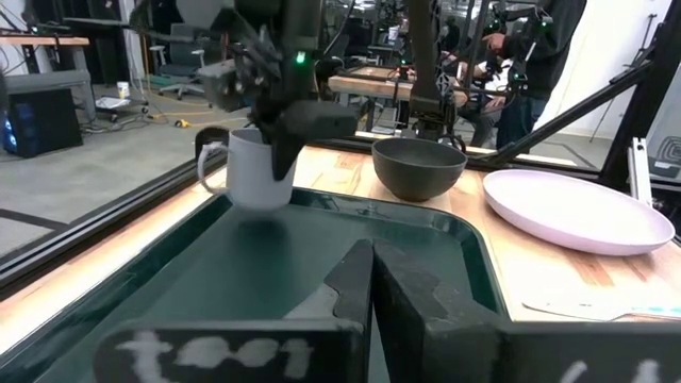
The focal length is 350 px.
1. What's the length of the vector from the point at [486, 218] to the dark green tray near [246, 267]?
about 0.363 m
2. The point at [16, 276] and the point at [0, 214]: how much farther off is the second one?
about 1.617 m
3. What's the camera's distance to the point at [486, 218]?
about 0.527 m
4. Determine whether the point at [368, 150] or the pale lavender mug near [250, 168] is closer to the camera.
the pale lavender mug near [250, 168]
